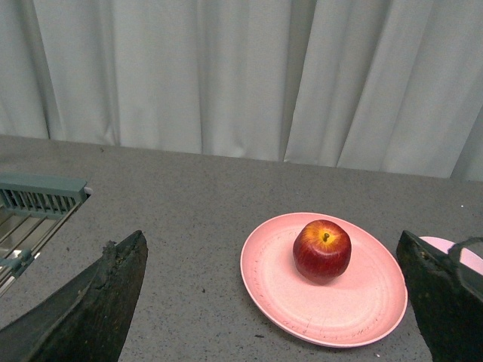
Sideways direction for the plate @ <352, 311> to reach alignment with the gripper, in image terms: left.
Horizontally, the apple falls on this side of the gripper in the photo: right
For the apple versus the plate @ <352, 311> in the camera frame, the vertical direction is up.
